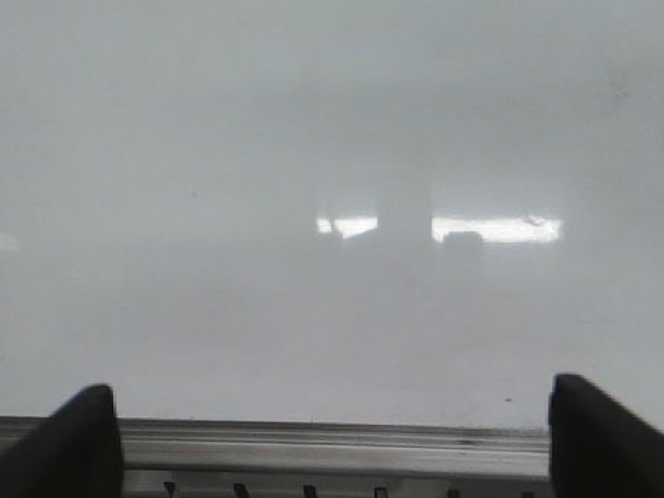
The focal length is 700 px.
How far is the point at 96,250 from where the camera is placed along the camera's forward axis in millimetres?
282

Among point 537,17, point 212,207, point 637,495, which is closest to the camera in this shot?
point 637,495

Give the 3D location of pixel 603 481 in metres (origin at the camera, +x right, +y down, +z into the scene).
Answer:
(0.036, 0.030, 0.093)

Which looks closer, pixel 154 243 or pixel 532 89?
pixel 532 89

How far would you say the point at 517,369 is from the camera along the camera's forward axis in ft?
0.883

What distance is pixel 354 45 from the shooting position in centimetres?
26.2

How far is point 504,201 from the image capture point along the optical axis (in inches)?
10.33

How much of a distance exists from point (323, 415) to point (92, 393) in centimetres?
18.2

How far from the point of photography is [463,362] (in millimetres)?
271

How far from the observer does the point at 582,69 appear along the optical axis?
25.4 cm

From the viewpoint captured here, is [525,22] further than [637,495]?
Yes

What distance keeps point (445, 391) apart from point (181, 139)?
14.1 centimetres

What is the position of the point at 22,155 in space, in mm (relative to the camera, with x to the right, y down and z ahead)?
(-123, -37, 281)

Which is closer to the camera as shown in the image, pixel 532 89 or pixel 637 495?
pixel 637 495

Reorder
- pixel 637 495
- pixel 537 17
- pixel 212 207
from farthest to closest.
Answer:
pixel 212 207 > pixel 537 17 > pixel 637 495

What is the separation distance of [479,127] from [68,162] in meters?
0.161

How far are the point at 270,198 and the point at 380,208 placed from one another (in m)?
0.043

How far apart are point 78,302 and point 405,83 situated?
156 millimetres

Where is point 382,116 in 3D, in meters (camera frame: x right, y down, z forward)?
(0.019, -0.050, 0.264)

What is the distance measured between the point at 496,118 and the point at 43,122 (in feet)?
0.576

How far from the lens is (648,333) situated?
0.262m

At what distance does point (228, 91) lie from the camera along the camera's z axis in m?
0.269

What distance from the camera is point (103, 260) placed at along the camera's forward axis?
28.2cm
